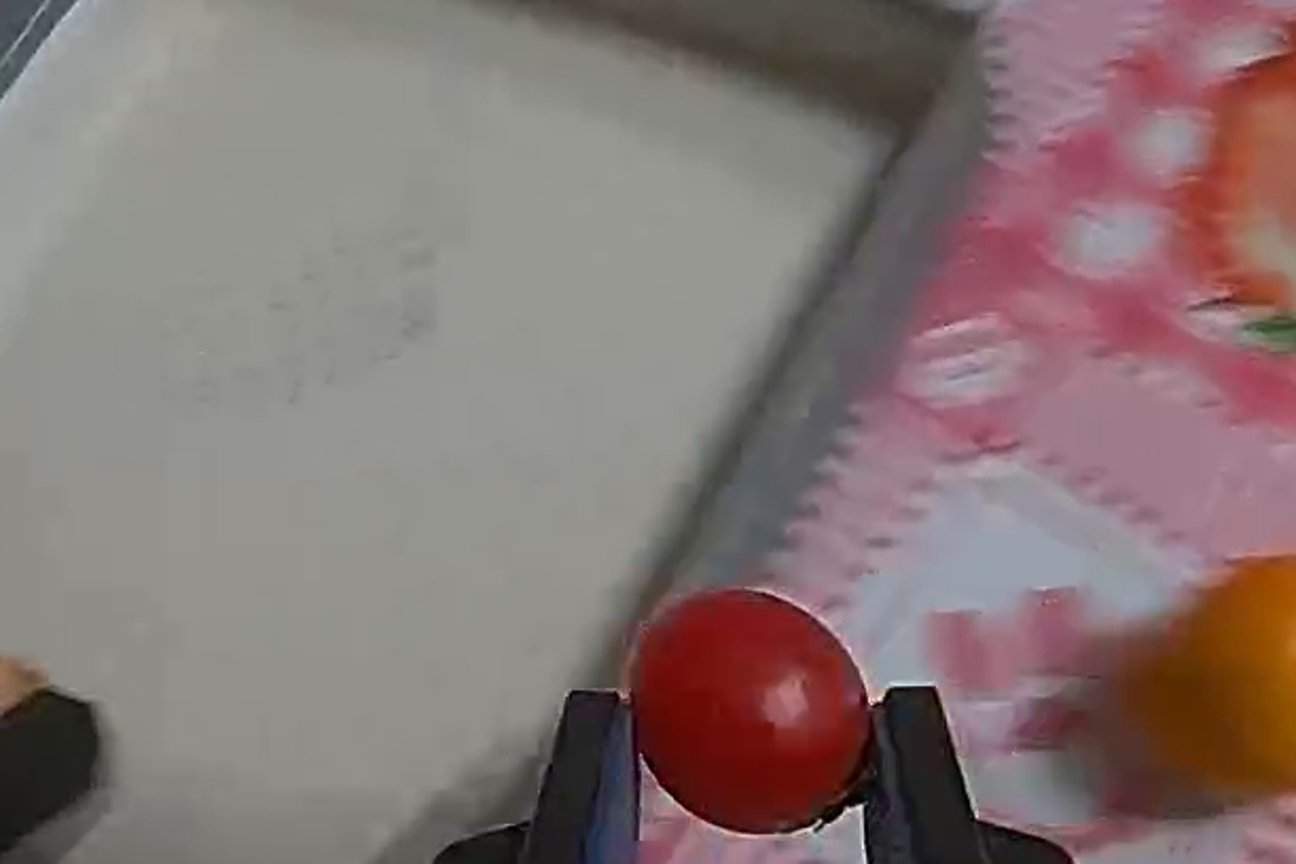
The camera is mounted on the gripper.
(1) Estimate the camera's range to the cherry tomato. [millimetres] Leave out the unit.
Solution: 113
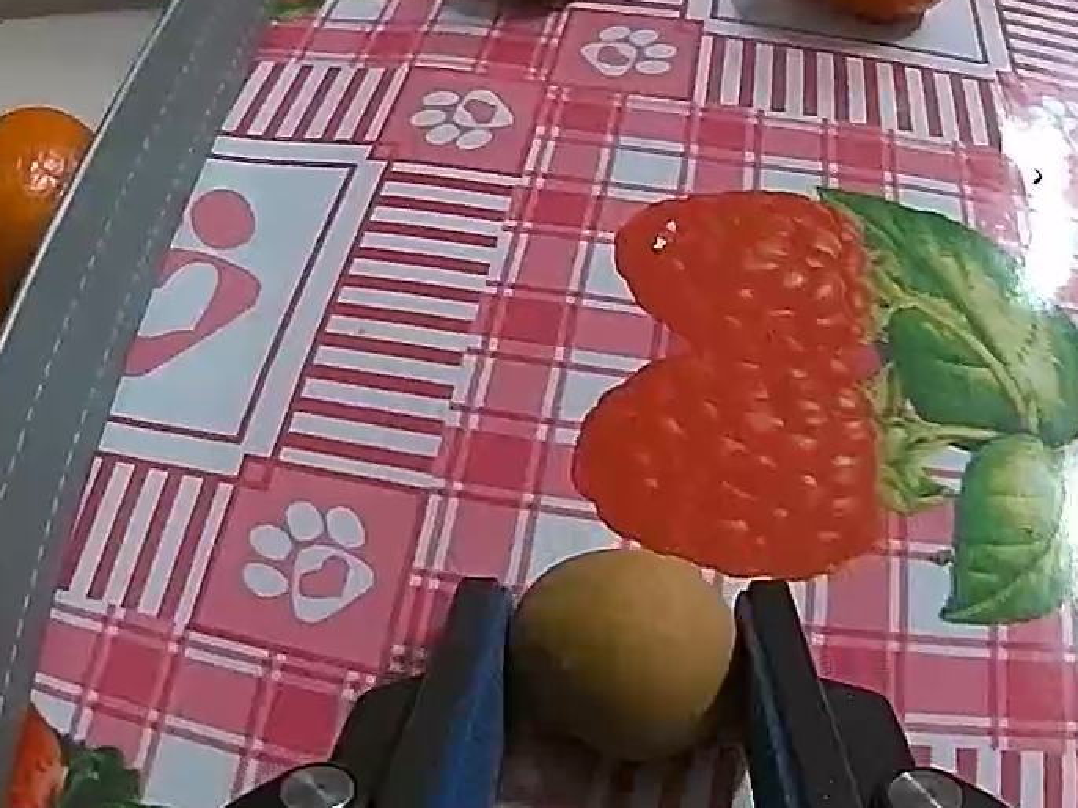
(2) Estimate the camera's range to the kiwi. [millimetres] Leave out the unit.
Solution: 104
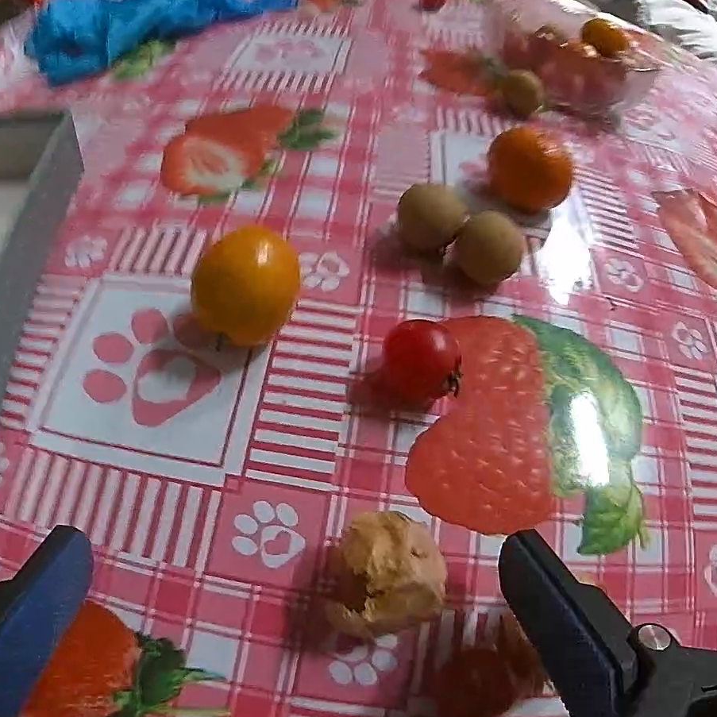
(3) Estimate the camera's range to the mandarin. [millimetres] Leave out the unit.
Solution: 167
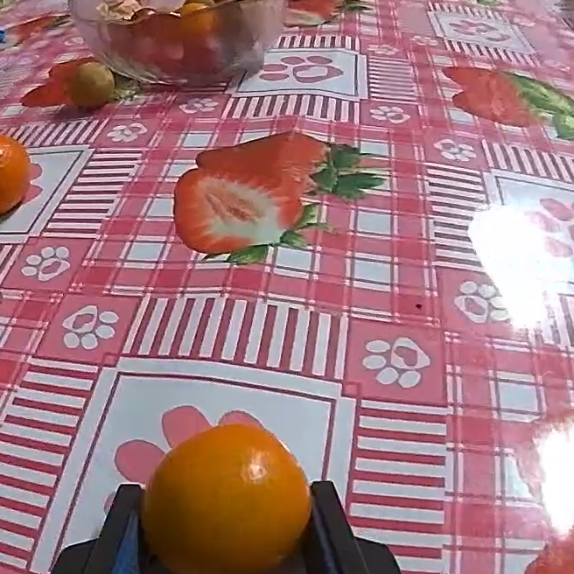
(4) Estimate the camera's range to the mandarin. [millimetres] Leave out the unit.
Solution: 97
